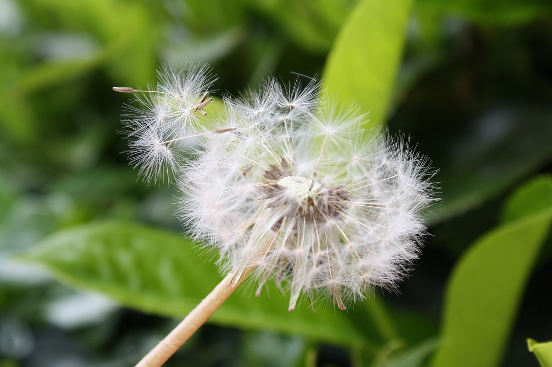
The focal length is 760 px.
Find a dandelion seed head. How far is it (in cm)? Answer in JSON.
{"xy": [287, 185], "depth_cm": 10.3}
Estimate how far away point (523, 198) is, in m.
0.14
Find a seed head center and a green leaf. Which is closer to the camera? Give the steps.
Seed head center: pixel (299, 187), depth ≈ 10.3 cm
Green leaf: pixel (177, 280), depth ≈ 15.0 cm
Comparison: 10.3 < 15.0
Answer: seed head center
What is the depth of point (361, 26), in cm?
12.7
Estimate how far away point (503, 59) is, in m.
0.18
